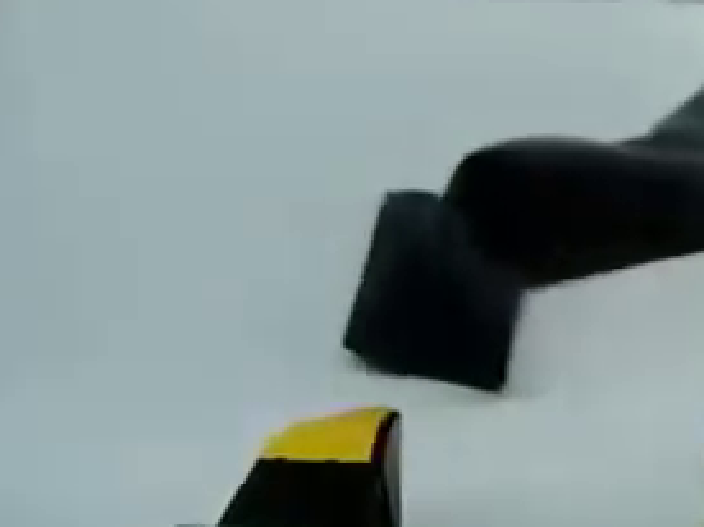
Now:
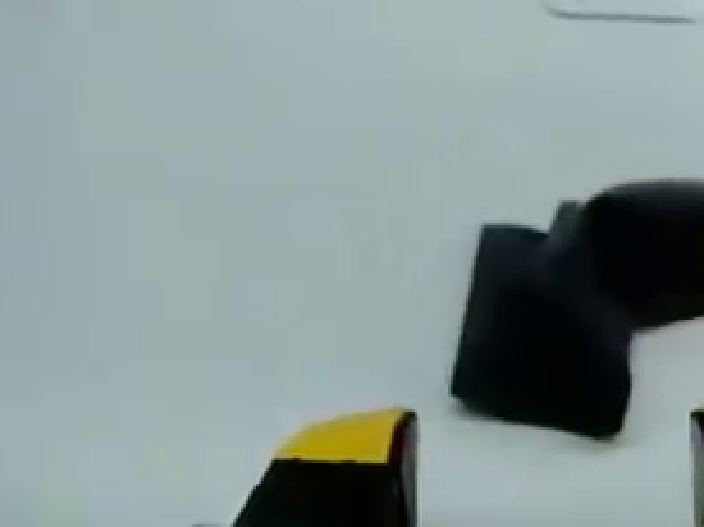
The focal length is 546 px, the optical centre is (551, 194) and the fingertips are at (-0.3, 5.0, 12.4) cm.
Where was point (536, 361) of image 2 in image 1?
[428, 318]
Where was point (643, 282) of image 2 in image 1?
[533, 240]
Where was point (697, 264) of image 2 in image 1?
[593, 222]
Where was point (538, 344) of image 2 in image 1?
[432, 302]
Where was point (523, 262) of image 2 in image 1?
[420, 225]
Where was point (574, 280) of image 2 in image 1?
[458, 237]
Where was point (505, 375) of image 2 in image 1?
[397, 331]
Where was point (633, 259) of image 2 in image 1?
[521, 215]
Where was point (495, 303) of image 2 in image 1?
[393, 265]
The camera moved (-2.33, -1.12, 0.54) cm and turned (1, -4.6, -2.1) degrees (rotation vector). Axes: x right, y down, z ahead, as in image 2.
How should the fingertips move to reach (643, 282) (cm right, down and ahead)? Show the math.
Same point in image 1: (533, 240)
Lens distortion: small
Without the rotation = (533, 240) rotated by (-1, 4.6, 2.1) degrees = (575, 250)
Parallax in x = 575 - 643 = -68 px
Pixels from centre = 575 - 551 = 24 px
Depth = (focal length * move right - pixels from centre * move ahead) / parallax = (546 * (-2.33) - 24 * 0.54) / (-68) = (-1272.18 - 12.96) / (-68) = -1285.14 / (-68) = 18.9 cm
Right of the camera = (x - centre x) * depth / focal length = (643 - 551) * 18.9 / 546 = 3.2 cm
Down from the camera = (y - centre y) * depth / focal length = (282 - 194) * 18.9 / 546 = 3.0 cm
Offset = (right, down, depth) - fingertips = (3.2, 3.0, 18.9) - (-0.3, 5.0, 12.4) = (3.5, -2.0, 6.5) cm
Is that point where the fingertips would close? no
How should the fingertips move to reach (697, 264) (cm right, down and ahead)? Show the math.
Same point in image 1: (593, 222)
Lens distortion: too large to triangulate
Estimated depth ≈ 20.2 cm
Right of the camera ≈ 5.6 cm
Down from the camera ≈ 2.7 cm
Offset = (right, down, depth) - fingertips = (5.6, 2.7, 20.2) - (-0.3, 5.0, 12.4) = (5.9, -2.3, 7.8) cm
Is that point where the fingertips would close? no
